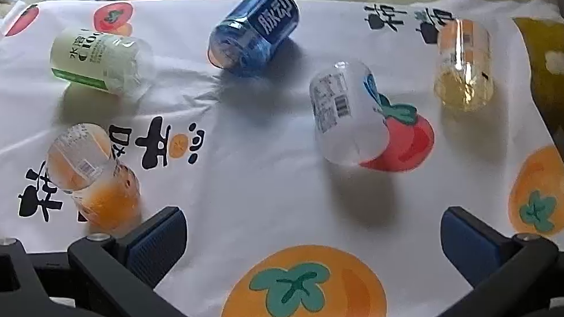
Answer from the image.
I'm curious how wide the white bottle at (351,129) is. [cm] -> approx. 5.6 centimeters
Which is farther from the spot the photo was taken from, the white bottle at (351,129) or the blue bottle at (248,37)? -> the blue bottle
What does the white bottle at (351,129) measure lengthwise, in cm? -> approx. 8.9 centimeters
